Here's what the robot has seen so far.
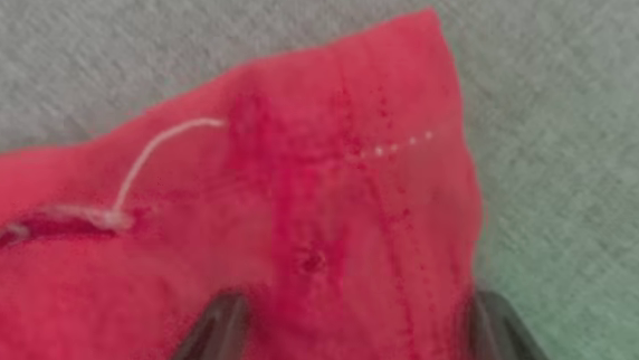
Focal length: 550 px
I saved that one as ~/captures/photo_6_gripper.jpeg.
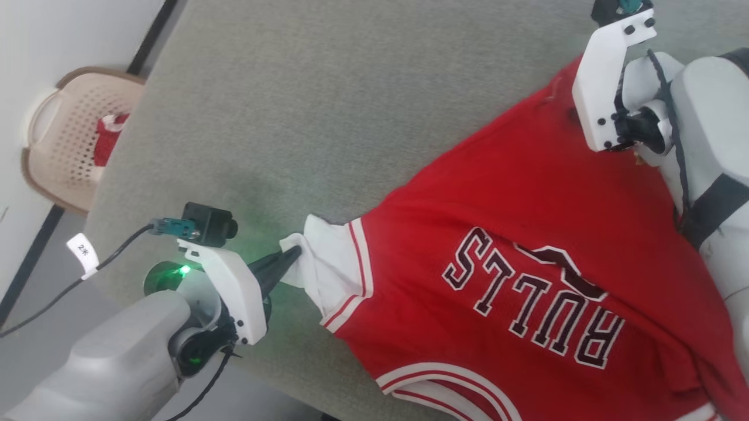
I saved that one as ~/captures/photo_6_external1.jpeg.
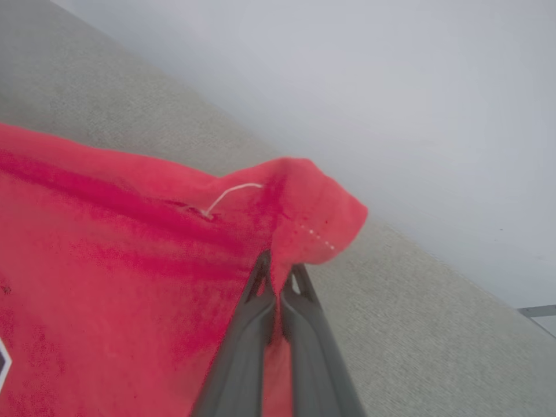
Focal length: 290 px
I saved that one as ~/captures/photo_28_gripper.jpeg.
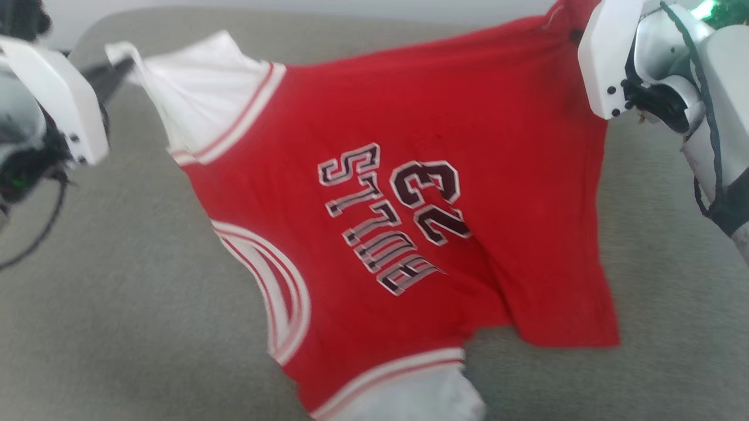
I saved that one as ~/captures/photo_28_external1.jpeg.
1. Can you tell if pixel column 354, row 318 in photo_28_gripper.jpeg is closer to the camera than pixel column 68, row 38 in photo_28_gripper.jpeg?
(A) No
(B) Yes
(B)
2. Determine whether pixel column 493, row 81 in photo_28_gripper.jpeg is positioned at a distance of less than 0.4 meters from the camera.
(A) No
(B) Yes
(B)
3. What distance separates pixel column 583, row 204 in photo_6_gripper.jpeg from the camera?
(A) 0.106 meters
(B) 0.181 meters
(A)
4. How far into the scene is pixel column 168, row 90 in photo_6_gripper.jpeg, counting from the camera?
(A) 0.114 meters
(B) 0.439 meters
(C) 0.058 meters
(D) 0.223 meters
(A)
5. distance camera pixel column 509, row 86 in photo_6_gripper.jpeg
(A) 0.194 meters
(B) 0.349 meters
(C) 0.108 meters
(C)
